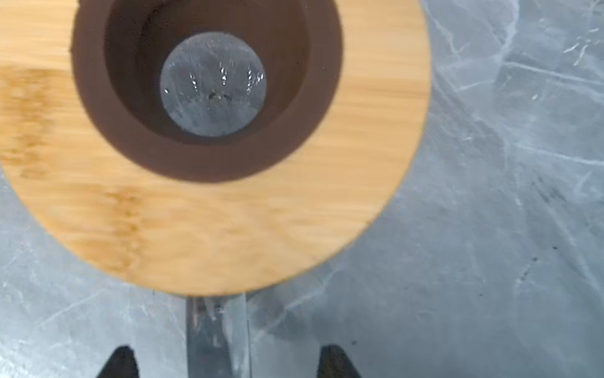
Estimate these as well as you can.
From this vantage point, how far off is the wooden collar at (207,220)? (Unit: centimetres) about 8.3 centimetres
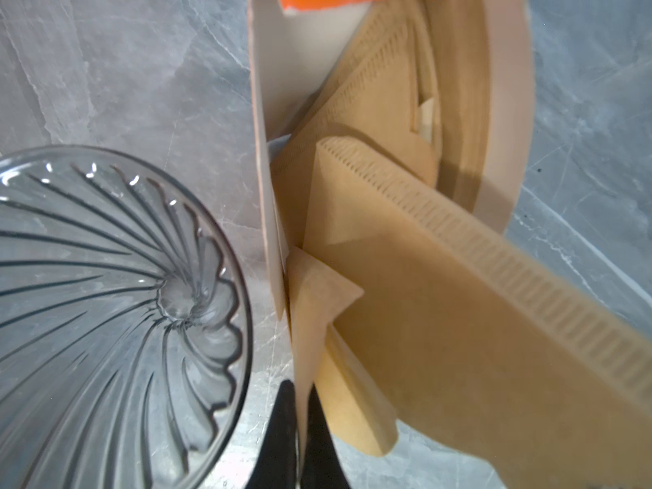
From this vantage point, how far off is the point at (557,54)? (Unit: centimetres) about 19.0 centimetres
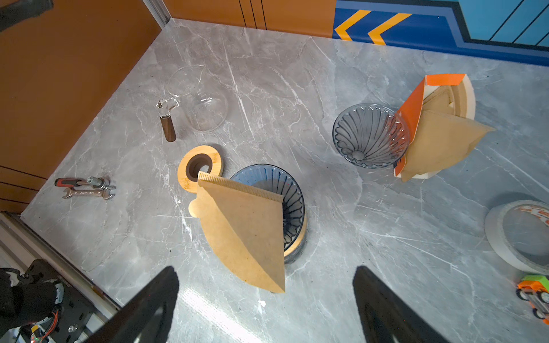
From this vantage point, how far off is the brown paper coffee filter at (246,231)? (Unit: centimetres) about 16.6 centimetres
